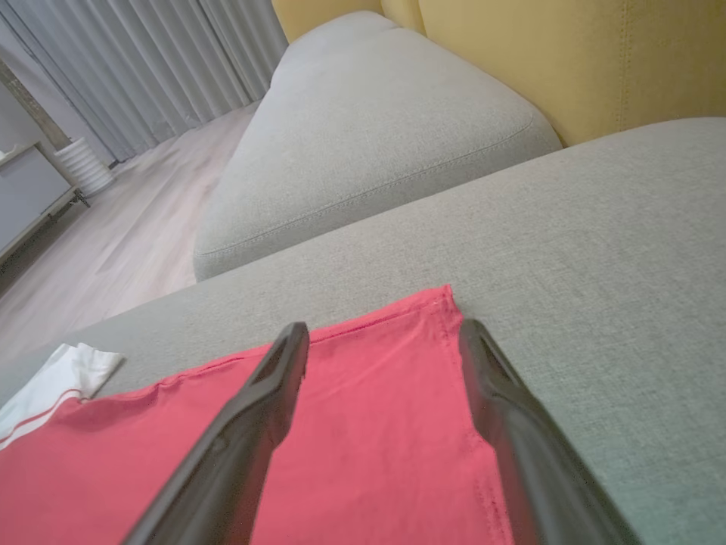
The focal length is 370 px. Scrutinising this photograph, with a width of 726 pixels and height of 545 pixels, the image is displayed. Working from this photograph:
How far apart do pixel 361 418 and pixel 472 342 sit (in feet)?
0.348

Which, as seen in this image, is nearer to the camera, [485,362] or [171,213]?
[485,362]

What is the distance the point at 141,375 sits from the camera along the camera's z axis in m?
0.277

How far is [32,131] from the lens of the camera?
2.739 meters

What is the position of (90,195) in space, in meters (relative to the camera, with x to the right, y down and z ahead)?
(-2.050, -0.575, 2.886)

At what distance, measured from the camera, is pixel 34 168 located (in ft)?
7.765

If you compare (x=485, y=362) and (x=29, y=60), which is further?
(x=29, y=60)

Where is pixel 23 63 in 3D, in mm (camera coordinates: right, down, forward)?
(-2655, -1636, 2990)

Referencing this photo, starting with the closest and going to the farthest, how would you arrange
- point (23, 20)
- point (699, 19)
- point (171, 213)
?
point (699, 19), point (171, 213), point (23, 20)

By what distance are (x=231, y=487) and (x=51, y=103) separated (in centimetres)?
418.3

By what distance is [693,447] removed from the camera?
0.410 ft

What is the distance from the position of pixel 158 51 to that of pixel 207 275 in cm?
350.1

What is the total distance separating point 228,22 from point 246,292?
3537 mm

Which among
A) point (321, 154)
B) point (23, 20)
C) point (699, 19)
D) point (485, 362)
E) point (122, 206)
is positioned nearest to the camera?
point (485, 362)

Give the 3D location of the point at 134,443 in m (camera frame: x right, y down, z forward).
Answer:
(-0.139, 0.103, 0.220)

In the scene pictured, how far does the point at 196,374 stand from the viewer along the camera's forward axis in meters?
0.238

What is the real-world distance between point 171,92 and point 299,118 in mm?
3269

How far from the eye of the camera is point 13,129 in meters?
2.594

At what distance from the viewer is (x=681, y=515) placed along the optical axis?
0.112 m

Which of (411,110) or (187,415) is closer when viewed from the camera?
(187,415)

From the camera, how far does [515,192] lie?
0.300m

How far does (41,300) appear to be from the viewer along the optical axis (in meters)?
1.670

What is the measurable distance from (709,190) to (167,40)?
12.658 feet
